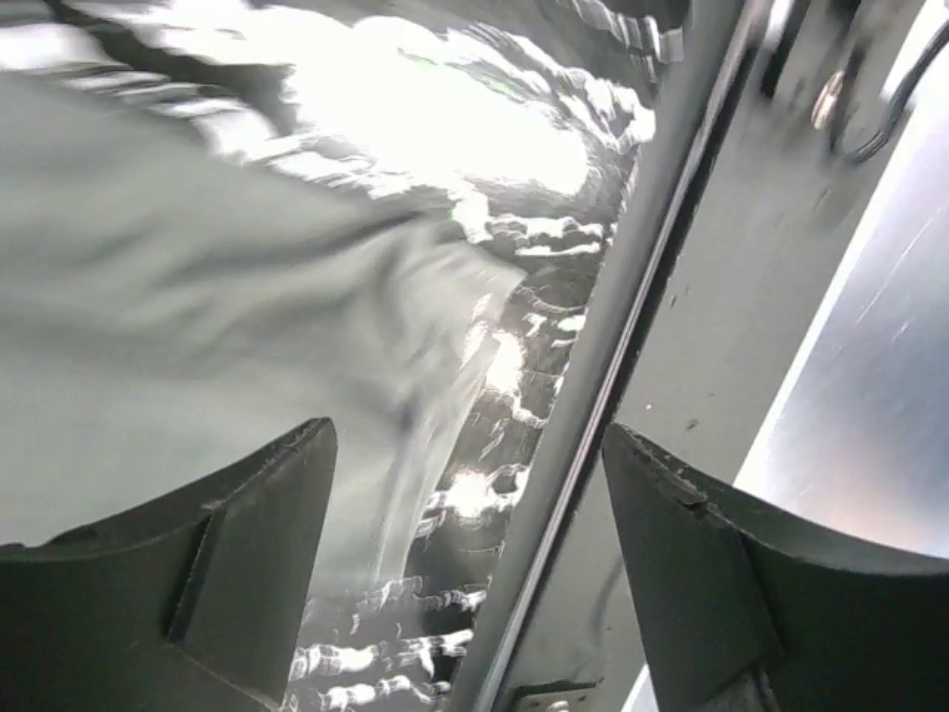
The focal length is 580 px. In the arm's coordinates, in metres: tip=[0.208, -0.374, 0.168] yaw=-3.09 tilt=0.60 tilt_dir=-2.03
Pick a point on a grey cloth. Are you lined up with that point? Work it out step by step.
Grey cloth: at (199, 304)
Going straight down, the gripper lands at: (374, 298)
Gap right in the picture ≈ -0.079 m
Gap up in the picture ≈ 0.003 m
Picture right, in the arm's axes = (cos(yaw), sin(yaw)) = (cos(-3.09), sin(-3.09)) = (-0.999, -0.052)
Picture up, in the arm's axes = (-sin(yaw), cos(yaw)) = (0.052, -0.999)
Move = gap right × picture right + gap up × picture up = -0.079 × (-0.999, -0.052) + 0.003 × (0.052, -0.999) = (0.079, 0.001) m
Goal = tip + move = (0.208, -0.374) + (0.079, 0.001) = (0.287, -0.373) m
Distance to move = √(0.079² + 0.001²) = 0.079 m
Lined up (within 0.02 m)? 0.079 ≥ 0.02, so no
